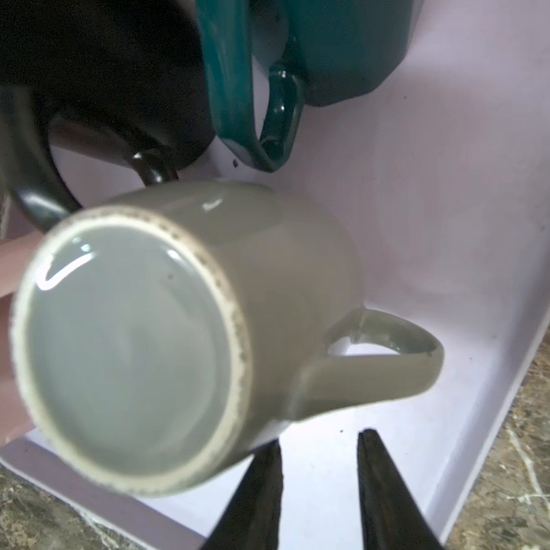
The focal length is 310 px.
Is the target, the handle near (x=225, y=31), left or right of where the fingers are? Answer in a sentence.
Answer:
With the gripper as reference, the handle near (x=225, y=31) sits to the left.
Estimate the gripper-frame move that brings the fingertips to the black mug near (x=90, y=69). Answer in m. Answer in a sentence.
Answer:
Measured from the fingertips in the tool frame, the black mug near (x=90, y=69) lies 0.066 meters left, 0.097 meters up and 0.044 meters forward.
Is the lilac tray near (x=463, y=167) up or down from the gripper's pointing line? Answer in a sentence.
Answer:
For pointing at the lilac tray near (x=463, y=167), the required vertical shift in the tool frame is up.
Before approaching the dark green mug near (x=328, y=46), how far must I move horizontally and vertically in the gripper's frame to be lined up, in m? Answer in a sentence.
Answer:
The alignment correction needed for the dark green mug near (x=328, y=46) in the gripper's frame is 0.004 meters right and 0.105 meters up.
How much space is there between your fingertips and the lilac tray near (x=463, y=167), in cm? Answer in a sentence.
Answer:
Right now, the lilac tray near (x=463, y=167) is 12.3 centimeters from the gripper tips.
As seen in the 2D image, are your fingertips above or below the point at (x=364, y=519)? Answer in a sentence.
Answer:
The fingertips appear above the point at (x=364, y=519) in the 2D image.
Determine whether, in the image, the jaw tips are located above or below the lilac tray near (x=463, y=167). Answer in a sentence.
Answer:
The jaw tips appear below the lilac tray near (x=463, y=167) in the image.
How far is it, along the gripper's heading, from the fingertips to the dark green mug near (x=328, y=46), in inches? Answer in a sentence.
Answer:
The remaining forward travel before the fingers are even with the dark green mug near (x=328, y=46) is 2.5 inches.
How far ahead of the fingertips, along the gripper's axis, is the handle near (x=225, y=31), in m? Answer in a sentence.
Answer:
Projected onto the approach axis, the distance from the fingertips to the handle near (x=225, y=31) comes to 0.034 meters.
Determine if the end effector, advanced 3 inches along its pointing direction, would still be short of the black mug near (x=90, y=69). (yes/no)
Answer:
No.
